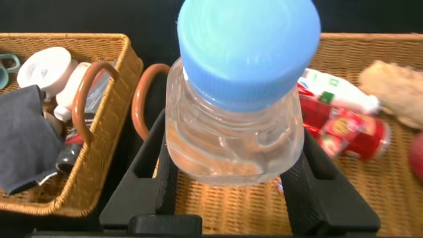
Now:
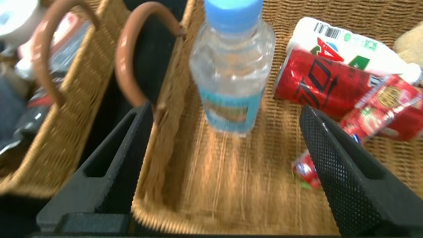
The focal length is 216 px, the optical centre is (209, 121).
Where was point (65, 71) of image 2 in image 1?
[90, 113]
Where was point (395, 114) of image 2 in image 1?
[349, 139]
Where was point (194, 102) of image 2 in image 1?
hidden
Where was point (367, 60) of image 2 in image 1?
[332, 94]
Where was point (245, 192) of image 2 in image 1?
[237, 208]
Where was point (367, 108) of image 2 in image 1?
[326, 135]
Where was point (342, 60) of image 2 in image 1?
[312, 95]
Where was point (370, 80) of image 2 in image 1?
[331, 112]
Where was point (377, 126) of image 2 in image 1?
[335, 149]
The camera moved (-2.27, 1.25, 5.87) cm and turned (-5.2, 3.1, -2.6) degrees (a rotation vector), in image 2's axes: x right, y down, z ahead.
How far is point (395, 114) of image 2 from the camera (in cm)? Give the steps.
Match in image 1: (349, 139)
Lens distortion: small
Corrected for the turn = (349, 139) rotated by (5.2, -3.1, 2.6) degrees = (332, 125)
Parallax in x = 332 - 395 = -63 px
Pixels from centre = 332 - 209 = 123 px
Depth = (focal length · move right - pixels from centre · move ahead) / parallax = (216 · (-2.27) - 123 · 5.87) / (-63) = (-490.32 - 722.01) / (-63) = -1212.33 / (-63) = 19.2 cm
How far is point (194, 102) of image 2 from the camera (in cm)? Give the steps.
Match in image 1: hidden, so can't triangulate
Estimated depth ≈ 28.2 cm
